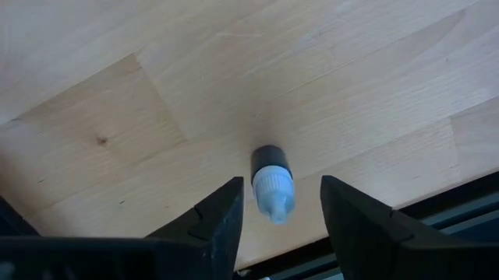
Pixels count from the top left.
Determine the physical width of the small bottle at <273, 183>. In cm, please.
2 cm

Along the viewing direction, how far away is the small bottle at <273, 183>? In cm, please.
12 cm

